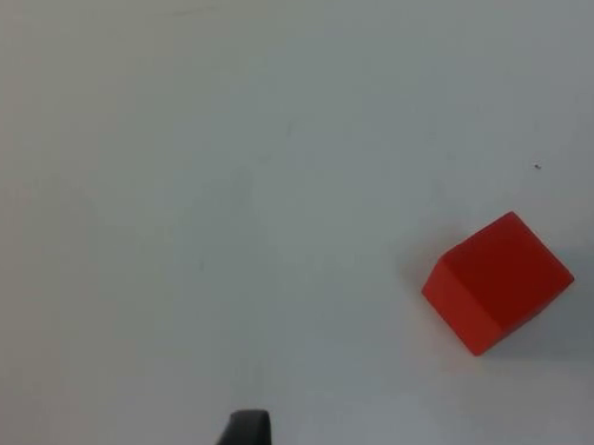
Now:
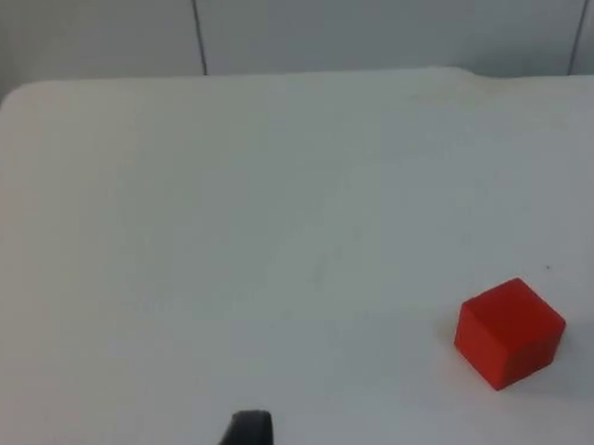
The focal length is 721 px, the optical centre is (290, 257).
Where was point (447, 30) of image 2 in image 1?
out of view
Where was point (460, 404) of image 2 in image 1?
[432, 377]
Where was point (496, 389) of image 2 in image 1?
[477, 354]
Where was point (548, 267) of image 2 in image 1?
[537, 167]
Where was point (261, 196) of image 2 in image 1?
[156, 64]
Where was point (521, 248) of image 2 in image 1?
[503, 140]
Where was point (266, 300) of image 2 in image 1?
[176, 235]
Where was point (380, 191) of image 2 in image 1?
[318, 53]
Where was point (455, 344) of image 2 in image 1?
[424, 293]
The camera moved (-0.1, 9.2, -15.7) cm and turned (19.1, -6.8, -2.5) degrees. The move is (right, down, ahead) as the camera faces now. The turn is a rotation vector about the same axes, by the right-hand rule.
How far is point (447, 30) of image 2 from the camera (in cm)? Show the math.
Same point in image 1: out of view, so can't triangulate
Depth by eye ~ 75.2 cm
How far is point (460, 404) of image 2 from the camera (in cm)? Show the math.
Same point in image 1: (432, 377)
Lens distortion: small
Corrected for the turn = (432, 377) rotated by (-19.1, 6.8, 2.5) degrees = (537, 668)
Shift in y = 668 - 404 = 264 px
Pixels from centre = 668 - 257 = 411 px
Depth = (focal length * move down - pixels from centre * move ahead) / shift = (721 * 9.2 - 411 * (-15.7)) / 264 = (6633.2 - (-6452.7)) / 264 = 13085.9 / 264 = 49.6 cm
